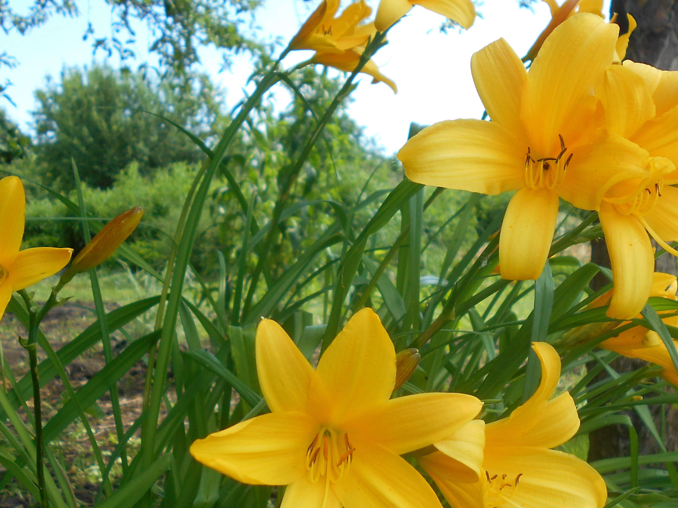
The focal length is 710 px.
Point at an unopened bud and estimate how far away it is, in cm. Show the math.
Pixel: (105, 242)
Endpoints: (64, 281), (142, 209)
Size in pixels = sqrt((142 - 64)^2 + (281 - 209)^2) = 106 px
Actual size ≈ 4.7 cm
Depth = focal length * actual size / size in pixels = 710 * 4.7 / 106 = 31.5 cm
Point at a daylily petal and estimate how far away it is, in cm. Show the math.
Pixel: (414, 419)
Endpoints: (344, 429), (480, 408)
Size in pixels = sqrt((480 - 344)^2 + (429 - 408)^2) = 138 px
Actual size ≈ 4.9 cm
Depth = focal length * actual size / size in pixels = 710 * 4.9 / 138 = 25.2 cm
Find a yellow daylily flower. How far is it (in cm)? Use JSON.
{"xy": [337, 451], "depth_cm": 27.3}
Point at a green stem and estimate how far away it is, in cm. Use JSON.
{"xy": [41, 428], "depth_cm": 29.1}
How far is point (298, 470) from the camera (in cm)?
26.4
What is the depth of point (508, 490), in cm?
30.5
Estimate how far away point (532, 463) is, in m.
0.307
